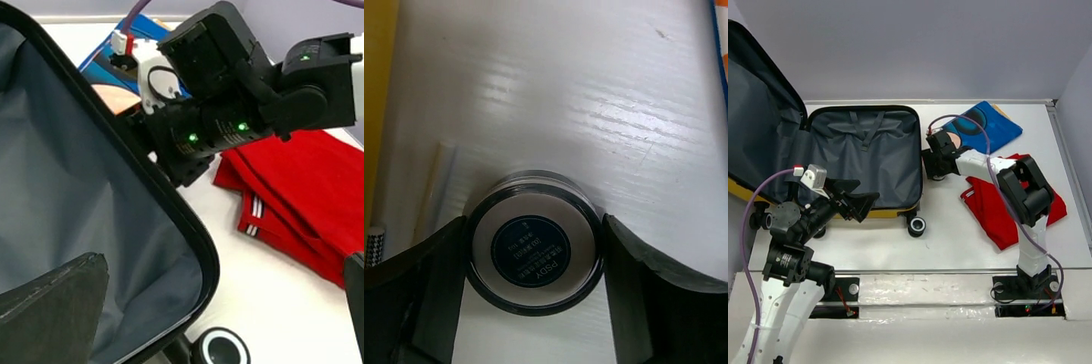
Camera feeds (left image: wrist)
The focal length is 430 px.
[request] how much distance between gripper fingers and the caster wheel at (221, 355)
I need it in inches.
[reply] Something like 10.6 in.
